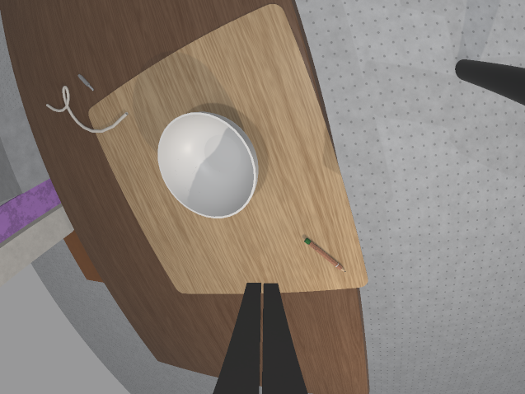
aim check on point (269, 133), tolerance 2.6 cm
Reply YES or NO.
NO
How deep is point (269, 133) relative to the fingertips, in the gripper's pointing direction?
32.4 cm from the fingertips.
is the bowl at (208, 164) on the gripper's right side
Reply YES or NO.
NO
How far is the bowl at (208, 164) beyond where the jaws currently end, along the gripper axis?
About 35.0 cm.
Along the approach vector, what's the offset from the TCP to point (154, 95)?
Still 39.6 cm.
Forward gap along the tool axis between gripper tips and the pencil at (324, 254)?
27.1 cm.
